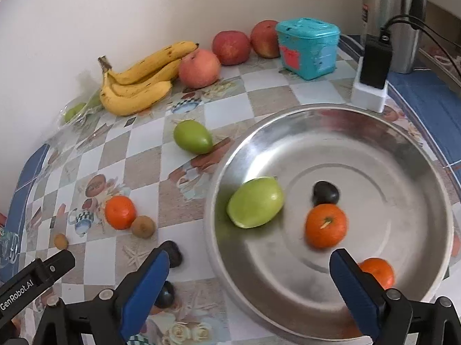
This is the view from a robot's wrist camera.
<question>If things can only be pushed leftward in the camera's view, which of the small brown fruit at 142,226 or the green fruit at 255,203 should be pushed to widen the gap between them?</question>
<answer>the small brown fruit</answer>
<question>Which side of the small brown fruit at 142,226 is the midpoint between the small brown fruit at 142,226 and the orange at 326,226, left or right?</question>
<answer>right</answer>
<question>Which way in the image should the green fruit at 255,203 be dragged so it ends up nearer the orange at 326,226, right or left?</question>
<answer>right</answer>
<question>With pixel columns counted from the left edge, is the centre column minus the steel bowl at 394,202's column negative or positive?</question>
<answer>negative</answer>
